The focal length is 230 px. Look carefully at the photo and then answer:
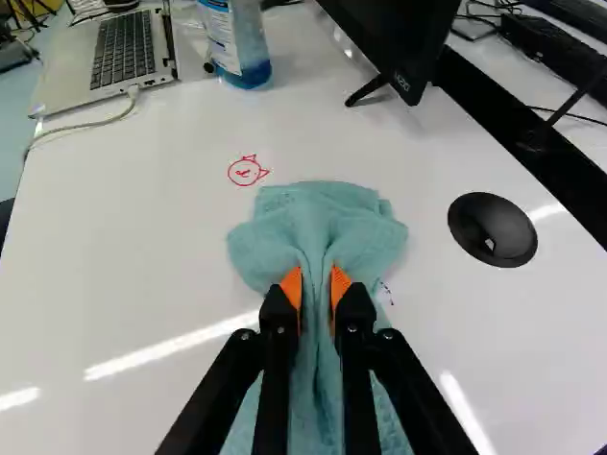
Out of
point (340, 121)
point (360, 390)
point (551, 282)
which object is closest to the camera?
point (360, 390)

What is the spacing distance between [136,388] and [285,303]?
153mm

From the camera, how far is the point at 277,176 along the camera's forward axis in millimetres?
280

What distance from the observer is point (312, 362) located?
151 mm

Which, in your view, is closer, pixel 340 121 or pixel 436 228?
pixel 436 228

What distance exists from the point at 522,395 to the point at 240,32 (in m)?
0.480

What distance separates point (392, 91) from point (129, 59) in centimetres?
44.3

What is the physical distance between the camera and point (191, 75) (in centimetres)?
39.5

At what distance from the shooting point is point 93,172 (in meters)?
0.296

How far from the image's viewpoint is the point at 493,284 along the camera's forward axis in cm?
20.3

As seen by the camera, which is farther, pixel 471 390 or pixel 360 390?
pixel 471 390

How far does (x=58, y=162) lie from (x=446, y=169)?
1.624 ft

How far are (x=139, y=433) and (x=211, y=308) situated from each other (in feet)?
0.322

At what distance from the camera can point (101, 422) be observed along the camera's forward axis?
167 mm

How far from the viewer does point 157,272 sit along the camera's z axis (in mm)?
226

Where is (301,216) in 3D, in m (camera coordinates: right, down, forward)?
(-0.002, -0.010, 0.216)

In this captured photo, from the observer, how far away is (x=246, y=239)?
21.4 centimetres

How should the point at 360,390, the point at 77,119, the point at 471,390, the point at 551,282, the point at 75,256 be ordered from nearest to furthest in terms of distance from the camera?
the point at 360,390 → the point at 471,390 → the point at 551,282 → the point at 75,256 → the point at 77,119

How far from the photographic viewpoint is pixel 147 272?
22.7cm

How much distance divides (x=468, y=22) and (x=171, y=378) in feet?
2.340

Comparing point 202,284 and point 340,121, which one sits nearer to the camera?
point 202,284

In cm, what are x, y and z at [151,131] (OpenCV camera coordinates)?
(-20.9, -13.1, 32.9)

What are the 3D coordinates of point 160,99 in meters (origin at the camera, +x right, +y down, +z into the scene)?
(-0.217, -0.195, 0.365)
